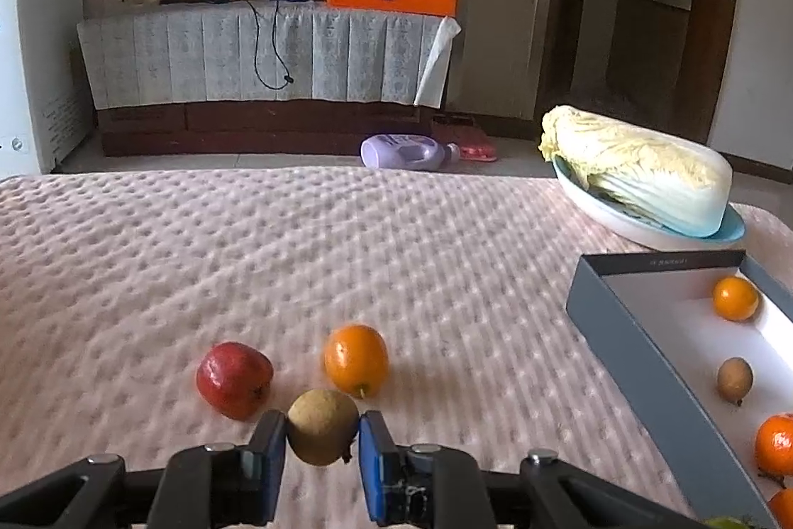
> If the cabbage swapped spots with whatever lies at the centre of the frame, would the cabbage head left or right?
Left
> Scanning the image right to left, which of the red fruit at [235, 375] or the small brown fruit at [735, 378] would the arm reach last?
The red fruit
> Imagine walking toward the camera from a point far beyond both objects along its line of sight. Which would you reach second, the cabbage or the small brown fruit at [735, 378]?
The small brown fruit
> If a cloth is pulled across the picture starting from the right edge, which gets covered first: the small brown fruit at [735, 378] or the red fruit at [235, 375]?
The small brown fruit
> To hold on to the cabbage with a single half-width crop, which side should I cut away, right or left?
Left
